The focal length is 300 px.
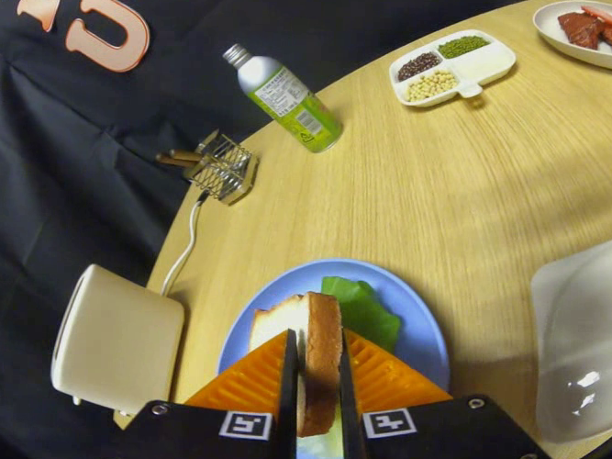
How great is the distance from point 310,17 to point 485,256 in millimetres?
579

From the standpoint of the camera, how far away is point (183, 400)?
30.5cm

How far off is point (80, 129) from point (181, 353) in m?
0.973

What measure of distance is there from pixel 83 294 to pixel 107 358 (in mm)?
94

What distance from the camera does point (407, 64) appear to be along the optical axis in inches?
13.87

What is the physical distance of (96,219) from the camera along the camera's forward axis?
33.50 inches

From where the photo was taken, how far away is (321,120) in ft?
1.211

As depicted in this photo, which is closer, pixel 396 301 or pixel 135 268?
pixel 396 301

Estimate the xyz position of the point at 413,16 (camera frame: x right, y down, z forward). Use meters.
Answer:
(0.199, -0.453, 0.399)

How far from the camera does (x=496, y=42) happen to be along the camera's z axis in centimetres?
23.5

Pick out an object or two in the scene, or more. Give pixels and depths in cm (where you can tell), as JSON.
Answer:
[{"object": "round blue plate", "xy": [422, 334], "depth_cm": 16.1}, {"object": "metal bottle", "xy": [286, 98], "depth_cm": 33.4}, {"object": "oval plate", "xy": [606, 35]}, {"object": "toaster", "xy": [118, 341], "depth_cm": 29.7}, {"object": "pale wooden table", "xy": [499, 172], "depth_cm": 19.9}, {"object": "small wire rack", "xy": [223, 168]}]

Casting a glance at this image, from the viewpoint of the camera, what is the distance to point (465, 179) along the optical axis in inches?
8.67

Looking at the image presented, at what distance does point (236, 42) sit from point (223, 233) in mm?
488

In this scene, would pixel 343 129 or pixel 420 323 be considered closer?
pixel 420 323

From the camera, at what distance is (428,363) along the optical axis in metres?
0.147

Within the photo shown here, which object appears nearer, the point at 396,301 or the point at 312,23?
the point at 396,301

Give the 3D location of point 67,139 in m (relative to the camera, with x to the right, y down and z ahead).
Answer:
(-0.857, -0.344, 0.775)

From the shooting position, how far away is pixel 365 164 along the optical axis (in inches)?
12.75
